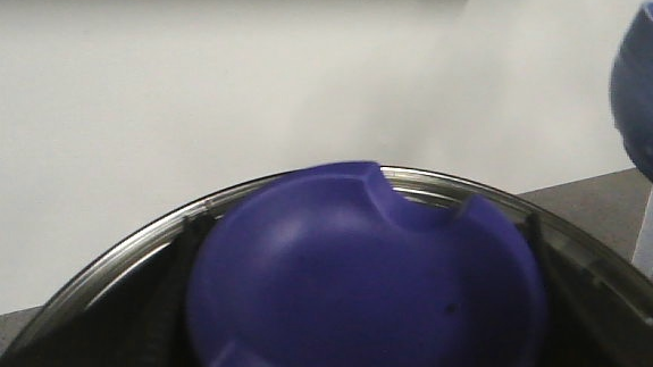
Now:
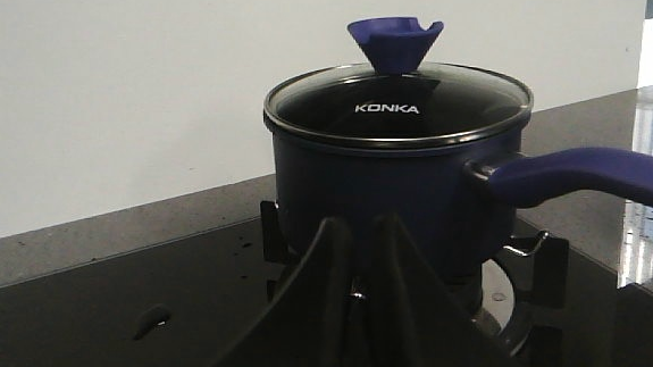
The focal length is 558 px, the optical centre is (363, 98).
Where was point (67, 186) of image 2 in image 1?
[45, 269]
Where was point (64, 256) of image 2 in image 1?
hidden
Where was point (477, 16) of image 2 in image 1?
[511, 87]
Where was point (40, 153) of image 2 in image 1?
[17, 235]
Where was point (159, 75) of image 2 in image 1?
[162, 149]
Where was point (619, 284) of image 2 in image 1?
out of view
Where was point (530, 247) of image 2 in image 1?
out of view
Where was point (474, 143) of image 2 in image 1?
out of view
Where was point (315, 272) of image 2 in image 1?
on the gripper
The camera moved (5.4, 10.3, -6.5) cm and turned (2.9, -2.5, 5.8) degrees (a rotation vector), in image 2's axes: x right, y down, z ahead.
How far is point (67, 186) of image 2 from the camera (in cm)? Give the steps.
In image 1: (45, 269)
Lens distortion: small
With the camera's turn undone = (45, 269) rotated by (-2.9, 2.5, -5.8) degrees = (91, 326)
Parallax in y = 326 − 186 = 140 px
Pixels from centre = 326 − 98 = 228 px
Depth = (focal length × move down − pixels from centre × move ahead) / parallax = (558 × 10.3 − 228 × (-6.5)) / 140 = (5747.4 − (-1482)) / 140 = 7229.4 / 140 = 51.6 cm
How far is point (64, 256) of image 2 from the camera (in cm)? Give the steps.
In image 1: hidden, so can't triangulate
Depth by eye ≈ 46.9 cm
